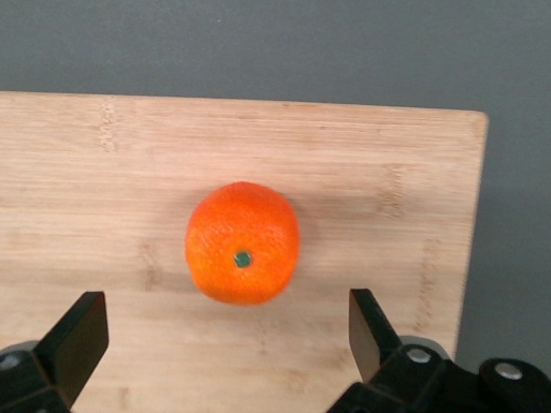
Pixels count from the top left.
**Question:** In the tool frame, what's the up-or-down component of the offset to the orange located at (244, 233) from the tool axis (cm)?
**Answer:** 1.9 centimeters up

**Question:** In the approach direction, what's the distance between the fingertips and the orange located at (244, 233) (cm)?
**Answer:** about 5.5 centimeters

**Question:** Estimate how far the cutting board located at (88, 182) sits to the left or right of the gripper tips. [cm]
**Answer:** 9.9 centimeters left

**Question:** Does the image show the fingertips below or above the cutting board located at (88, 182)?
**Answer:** below

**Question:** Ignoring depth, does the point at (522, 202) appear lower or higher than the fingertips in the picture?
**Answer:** higher

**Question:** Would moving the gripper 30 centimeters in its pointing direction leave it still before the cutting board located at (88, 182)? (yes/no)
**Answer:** no

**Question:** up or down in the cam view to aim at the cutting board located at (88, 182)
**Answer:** up

